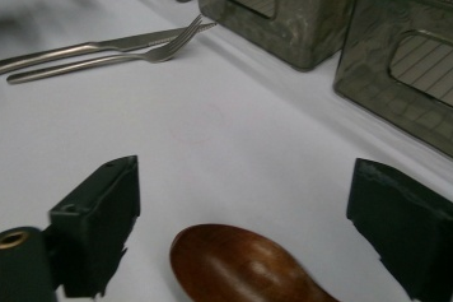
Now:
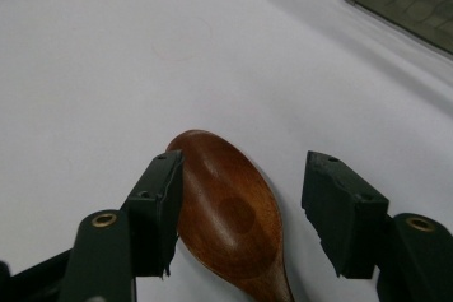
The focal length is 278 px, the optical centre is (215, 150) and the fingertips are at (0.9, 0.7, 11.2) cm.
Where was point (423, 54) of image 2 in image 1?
[406, 142]
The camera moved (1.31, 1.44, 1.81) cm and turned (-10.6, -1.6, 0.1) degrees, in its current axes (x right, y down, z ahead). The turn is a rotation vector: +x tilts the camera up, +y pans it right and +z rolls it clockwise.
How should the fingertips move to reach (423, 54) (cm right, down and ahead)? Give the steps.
Match in image 1: (406, 142)
Lens distortion: small
With the camera's turn undone = (406, 142) rotated by (10.6, 1.6, -0.1) degrees = (422, 89)
Shift in y = 89 - 54 = 35 px
Pixels from centre = 89 - 150 = -61 px
Depth = (focal length · move down - pixels from centre · move ahead) / shift = (278 · 1.44 - (-61) · 1.81) / 35 = (400.32 - (-110.41)) / 35 = 510.73 / 35 = 14.6 cm
Right of the camera = (x - centre x) · depth / focal length = (423 - 215) · 14.6 / 278 = 10.9 cm
Down from the camera = (y - centre y) · depth / focal length = (54 - 150) · 14.6 / 278 = -5.0 cm
Offset = (right, down, depth) - fingertips = (10.9, -5.0, 14.6) - (0.9, 0.7, 11.2) = (10.0, -5.7, 3.4) cm
Would the fingertips close on that exact spot? no
